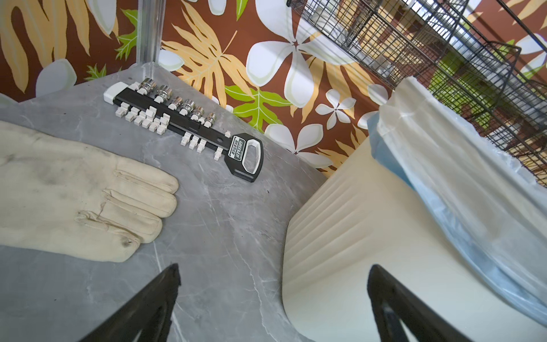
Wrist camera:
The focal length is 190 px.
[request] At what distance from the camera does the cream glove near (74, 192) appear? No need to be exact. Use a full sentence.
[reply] The camera is separated from the cream glove near (74, 192) by 0.23 metres.
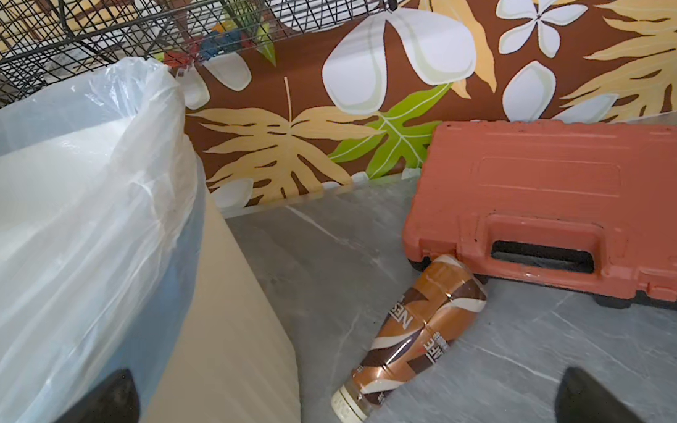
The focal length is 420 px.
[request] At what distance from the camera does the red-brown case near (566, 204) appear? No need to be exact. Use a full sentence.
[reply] The camera is separated from the red-brown case near (566, 204) by 0.40 metres.
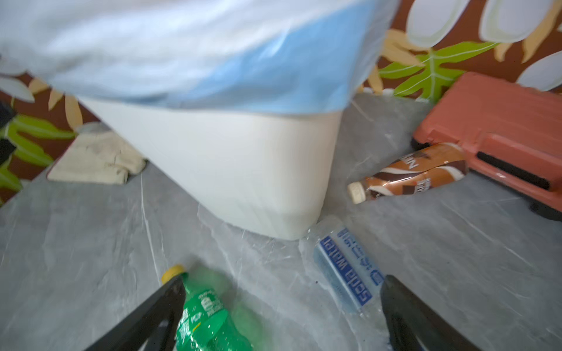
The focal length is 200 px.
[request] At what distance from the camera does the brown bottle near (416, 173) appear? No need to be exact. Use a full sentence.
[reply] The camera is separated from the brown bottle near (416, 173) by 0.28 metres.
